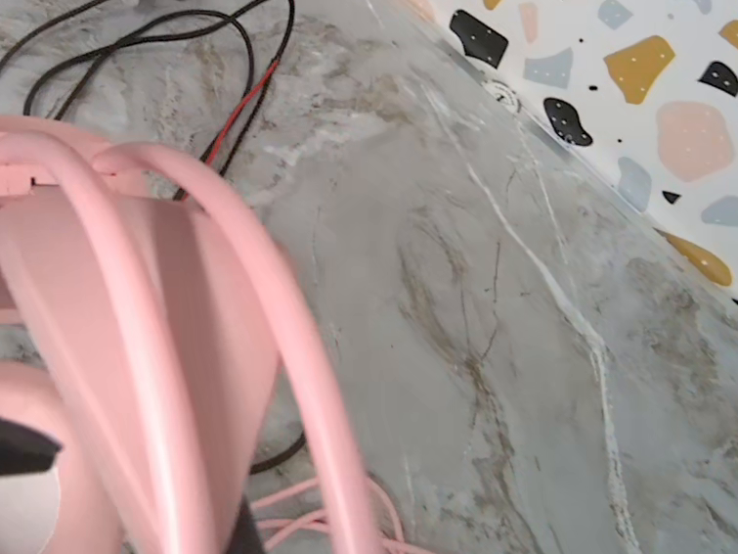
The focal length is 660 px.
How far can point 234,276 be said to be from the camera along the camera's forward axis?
4.01 inches

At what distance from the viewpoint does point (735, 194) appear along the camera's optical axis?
1.887 ft

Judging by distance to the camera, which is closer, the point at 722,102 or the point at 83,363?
the point at 83,363

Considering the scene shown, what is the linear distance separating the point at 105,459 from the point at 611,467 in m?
0.453

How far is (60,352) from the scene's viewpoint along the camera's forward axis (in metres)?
0.086

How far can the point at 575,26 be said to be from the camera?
0.562 metres

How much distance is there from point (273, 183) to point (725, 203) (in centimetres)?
34.6

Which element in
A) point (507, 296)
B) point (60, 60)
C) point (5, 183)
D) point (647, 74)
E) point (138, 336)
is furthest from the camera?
point (647, 74)

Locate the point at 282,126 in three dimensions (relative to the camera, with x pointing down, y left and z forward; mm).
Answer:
(-107, 67, 493)

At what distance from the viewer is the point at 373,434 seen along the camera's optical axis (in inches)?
16.93

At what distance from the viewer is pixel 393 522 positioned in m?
0.413

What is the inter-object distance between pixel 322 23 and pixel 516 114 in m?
0.187

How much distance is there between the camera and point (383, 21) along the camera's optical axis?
0.582m

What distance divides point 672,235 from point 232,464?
0.597m

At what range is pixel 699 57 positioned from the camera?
52.8cm

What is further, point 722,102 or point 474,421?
point 722,102

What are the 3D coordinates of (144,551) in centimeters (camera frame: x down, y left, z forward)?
(2.8, 2.6, 7.6)

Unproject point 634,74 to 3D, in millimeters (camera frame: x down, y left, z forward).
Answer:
(-151, -197, 561)

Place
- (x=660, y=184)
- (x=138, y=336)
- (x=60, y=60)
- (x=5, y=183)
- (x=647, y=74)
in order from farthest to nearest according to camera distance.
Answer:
(x=660, y=184) > (x=647, y=74) > (x=60, y=60) > (x=5, y=183) > (x=138, y=336)

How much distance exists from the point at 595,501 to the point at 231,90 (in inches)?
13.51

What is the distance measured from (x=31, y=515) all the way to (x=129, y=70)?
33.6cm

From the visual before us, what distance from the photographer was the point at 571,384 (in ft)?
1.652

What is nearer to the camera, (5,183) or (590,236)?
(5,183)
